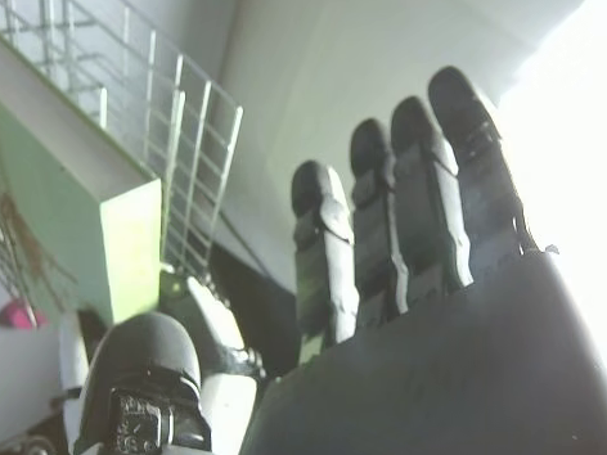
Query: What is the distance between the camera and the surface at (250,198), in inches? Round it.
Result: 21 inches.
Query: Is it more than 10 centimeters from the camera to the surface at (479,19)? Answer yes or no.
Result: Yes.
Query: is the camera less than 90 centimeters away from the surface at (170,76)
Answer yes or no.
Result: Yes.
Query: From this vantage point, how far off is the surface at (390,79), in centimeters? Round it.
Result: 39 centimeters.
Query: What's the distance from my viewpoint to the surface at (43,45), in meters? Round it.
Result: 0.32 meters.
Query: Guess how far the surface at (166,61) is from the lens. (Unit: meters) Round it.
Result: 0.40 meters.
